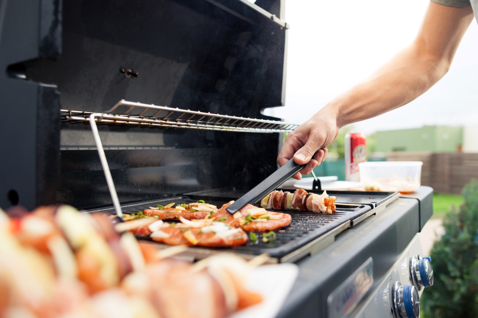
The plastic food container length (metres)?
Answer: 0.17
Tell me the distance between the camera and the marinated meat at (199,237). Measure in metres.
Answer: 0.68
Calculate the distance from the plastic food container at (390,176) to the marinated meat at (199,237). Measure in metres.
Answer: 0.75
